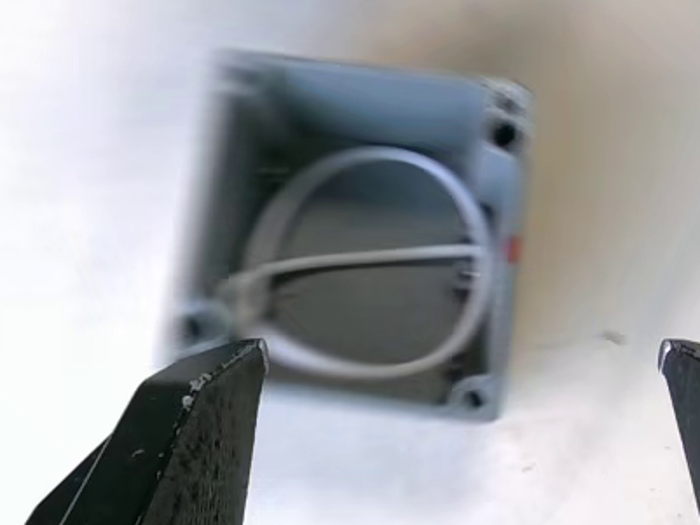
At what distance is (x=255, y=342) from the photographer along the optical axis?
10.6 cm

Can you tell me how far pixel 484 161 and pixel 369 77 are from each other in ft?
0.102

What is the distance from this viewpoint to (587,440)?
0.179 m

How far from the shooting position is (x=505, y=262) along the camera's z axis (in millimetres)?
156

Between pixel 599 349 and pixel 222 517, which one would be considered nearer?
pixel 222 517

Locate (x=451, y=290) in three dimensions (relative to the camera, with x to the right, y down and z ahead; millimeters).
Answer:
(26, 7, 172)

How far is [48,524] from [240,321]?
0.331 feet

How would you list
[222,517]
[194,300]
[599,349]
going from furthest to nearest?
[599,349]
[194,300]
[222,517]

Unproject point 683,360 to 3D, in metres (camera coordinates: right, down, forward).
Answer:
(0.048, 0.014, 0.094)

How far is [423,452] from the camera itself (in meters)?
0.180

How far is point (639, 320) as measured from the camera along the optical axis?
185 millimetres

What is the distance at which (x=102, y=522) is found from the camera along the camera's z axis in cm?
6.1

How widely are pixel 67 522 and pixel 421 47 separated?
17.6 centimetres

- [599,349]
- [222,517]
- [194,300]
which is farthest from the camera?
[599,349]

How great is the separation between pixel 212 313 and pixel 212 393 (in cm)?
7.1

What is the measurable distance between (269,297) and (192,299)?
0.080ft

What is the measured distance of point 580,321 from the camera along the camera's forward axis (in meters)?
0.184

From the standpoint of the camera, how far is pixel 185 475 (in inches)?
2.73

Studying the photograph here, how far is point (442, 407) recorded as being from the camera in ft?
0.521

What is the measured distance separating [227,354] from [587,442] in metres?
0.122

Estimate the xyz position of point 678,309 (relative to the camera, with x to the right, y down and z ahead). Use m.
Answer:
(0.092, 0.013, 0.186)
